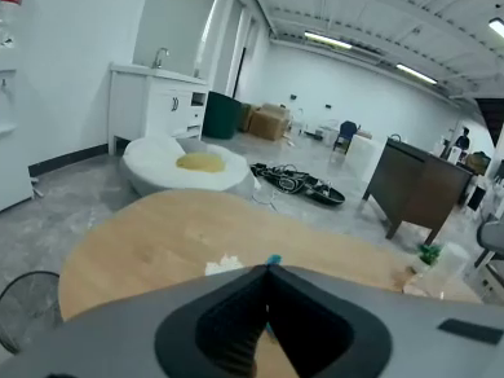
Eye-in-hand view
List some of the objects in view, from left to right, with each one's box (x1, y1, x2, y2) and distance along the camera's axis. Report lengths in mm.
white round ottoman: [121, 136, 255, 198]; 1047 mm
yellow cushion: [176, 151, 225, 172]; 1274 mm
white crumpled tissue: [204, 254, 244, 276]; 306 mm
cardboard box: [238, 104, 256, 132]; 3669 mm
dark wooden cabinet: [363, 140, 472, 245]; 1288 mm

